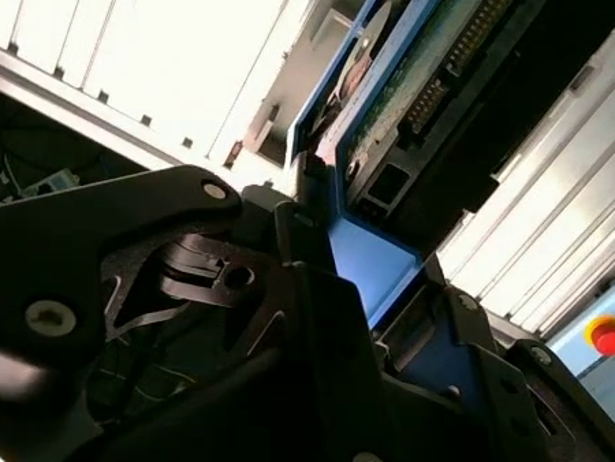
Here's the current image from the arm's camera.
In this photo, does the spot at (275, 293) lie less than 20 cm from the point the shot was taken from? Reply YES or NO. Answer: YES
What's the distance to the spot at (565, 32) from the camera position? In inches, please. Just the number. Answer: 4.2
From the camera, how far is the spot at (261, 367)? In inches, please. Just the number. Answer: 3.3
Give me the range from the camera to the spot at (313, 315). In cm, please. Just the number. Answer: 8.6
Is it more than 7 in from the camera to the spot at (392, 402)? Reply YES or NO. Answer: NO
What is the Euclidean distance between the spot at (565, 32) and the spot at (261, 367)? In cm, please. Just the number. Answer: 8.8
